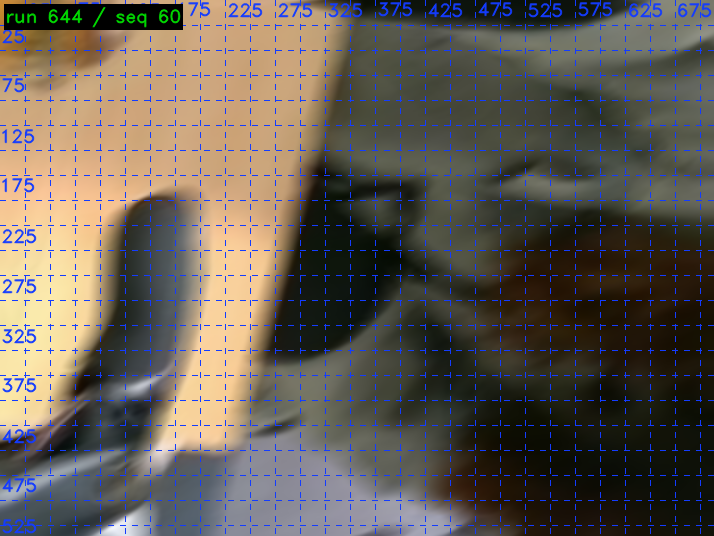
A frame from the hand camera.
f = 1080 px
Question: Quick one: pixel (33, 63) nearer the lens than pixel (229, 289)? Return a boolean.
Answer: true

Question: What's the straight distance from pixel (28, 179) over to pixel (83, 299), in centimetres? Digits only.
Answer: 6.6

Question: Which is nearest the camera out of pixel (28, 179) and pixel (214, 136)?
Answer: pixel (28, 179)

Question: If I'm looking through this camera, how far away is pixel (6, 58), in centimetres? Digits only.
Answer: 43.0

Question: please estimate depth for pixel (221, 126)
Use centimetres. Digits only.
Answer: 54.6

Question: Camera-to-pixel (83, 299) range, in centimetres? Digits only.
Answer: 48.8

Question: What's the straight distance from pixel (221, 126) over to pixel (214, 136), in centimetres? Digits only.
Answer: 0.7

